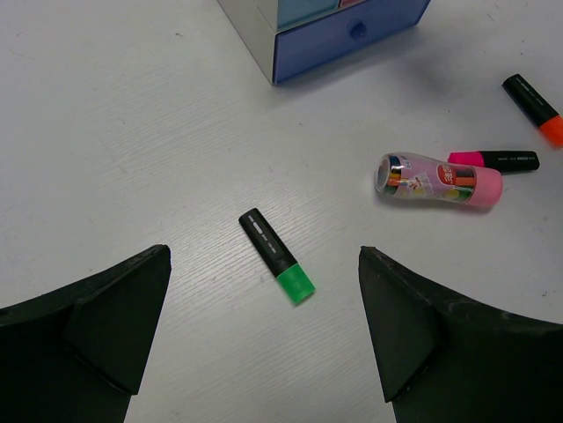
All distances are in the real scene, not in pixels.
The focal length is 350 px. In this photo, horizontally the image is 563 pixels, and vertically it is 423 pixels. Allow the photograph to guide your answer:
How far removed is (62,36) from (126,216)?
0.852 feet

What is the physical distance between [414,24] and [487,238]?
0.30 metres

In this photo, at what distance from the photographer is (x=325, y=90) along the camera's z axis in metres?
0.43

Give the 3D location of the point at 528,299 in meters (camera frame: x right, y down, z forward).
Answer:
(0.268, 0.089, 0.362)

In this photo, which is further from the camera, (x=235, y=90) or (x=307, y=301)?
(x=235, y=90)

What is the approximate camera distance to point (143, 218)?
1.197 feet

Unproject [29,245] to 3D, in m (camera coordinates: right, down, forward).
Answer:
(-0.251, 0.031, 0.350)

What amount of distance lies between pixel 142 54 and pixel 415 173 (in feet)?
1.17

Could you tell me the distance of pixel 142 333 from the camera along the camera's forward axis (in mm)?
121

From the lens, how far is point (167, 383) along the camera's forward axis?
12.54 inches

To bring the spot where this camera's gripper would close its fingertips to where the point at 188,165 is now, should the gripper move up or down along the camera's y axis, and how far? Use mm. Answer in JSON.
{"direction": "up", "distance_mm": 72}

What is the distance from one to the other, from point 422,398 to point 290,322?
0.871 feet

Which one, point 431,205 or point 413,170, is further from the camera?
point 431,205

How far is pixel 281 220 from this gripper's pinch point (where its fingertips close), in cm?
22.4

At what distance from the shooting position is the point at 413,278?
0.10 m

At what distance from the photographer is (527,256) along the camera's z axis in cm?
37.6

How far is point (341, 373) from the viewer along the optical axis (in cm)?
33.0

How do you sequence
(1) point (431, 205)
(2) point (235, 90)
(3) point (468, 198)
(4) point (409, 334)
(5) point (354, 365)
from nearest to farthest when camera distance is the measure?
1. (4) point (409, 334)
2. (5) point (354, 365)
3. (3) point (468, 198)
4. (1) point (431, 205)
5. (2) point (235, 90)

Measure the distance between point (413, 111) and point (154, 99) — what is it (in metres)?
0.32

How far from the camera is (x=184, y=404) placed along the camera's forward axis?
1.031 ft

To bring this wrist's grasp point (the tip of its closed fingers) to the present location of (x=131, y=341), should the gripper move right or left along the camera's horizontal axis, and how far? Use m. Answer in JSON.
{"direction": "left", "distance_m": 0.041}

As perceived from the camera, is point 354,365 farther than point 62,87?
No

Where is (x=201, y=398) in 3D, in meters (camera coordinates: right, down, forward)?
(-0.068, 0.169, 0.316)

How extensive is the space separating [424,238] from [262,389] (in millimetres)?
229

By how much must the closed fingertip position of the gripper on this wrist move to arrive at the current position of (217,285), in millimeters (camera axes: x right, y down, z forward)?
(-52, 55, 199)

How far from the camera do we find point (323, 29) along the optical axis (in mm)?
375

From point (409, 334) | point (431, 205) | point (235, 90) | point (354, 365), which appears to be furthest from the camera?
point (235, 90)
